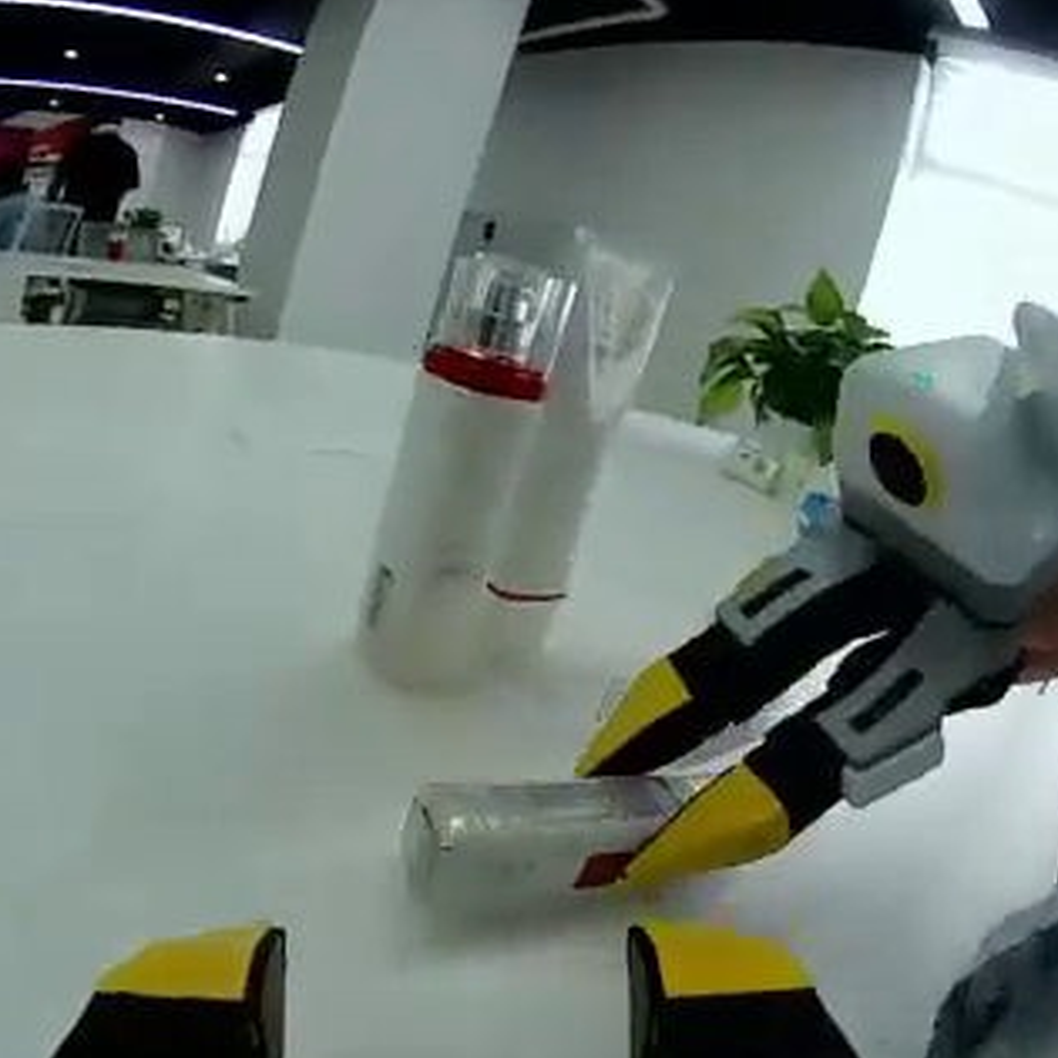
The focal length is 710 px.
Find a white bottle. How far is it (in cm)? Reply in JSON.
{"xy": [498, 310], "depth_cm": 23.2}
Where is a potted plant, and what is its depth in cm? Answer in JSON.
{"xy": [774, 367], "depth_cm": 99.1}
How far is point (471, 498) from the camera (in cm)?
25.2
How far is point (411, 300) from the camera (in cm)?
268.9
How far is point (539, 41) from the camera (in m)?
2.82
